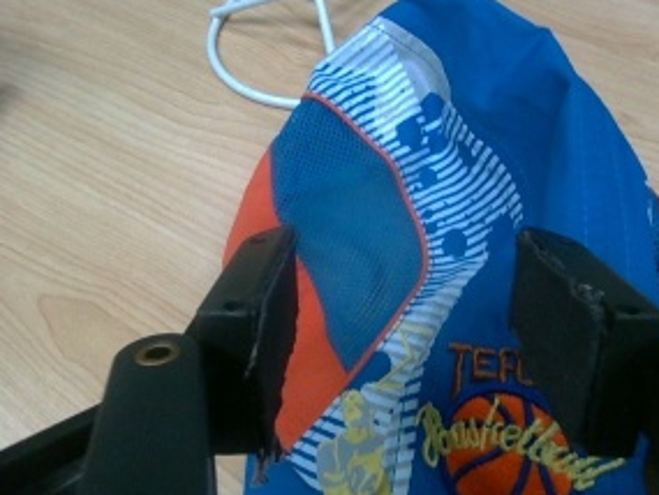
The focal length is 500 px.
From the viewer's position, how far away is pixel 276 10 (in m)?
0.318

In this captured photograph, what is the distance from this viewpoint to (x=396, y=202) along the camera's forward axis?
19.5cm

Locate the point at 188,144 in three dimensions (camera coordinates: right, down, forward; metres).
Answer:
(-0.072, -0.053, 0.260)

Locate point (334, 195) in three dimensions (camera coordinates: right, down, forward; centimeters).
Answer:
(0.2, -2.0, 19.5)

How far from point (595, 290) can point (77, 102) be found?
29.2cm

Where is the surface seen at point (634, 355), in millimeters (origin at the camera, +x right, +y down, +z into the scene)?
(43, 15, 68)

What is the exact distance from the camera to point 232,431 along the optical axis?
78 mm

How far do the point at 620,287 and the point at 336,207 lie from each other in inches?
5.08

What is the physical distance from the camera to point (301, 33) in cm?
30.4

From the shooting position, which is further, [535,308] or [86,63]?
[86,63]

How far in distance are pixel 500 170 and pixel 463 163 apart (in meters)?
0.021

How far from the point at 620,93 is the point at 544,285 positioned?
22.5 cm

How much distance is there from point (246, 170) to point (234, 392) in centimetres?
18.4

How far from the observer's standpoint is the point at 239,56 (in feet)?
0.975

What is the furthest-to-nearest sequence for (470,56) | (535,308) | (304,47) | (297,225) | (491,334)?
1. (304,47)
2. (297,225)
3. (470,56)
4. (491,334)
5. (535,308)

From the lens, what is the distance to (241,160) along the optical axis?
0.252 m

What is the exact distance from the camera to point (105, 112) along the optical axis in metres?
0.279

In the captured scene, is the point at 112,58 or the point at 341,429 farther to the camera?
the point at 112,58

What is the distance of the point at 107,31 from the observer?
323 millimetres

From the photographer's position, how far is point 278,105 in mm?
267

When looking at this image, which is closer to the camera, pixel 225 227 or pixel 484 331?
pixel 484 331

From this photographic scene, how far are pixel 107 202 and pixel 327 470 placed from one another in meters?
0.168

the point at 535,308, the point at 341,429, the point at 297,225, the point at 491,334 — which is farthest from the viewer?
the point at 297,225
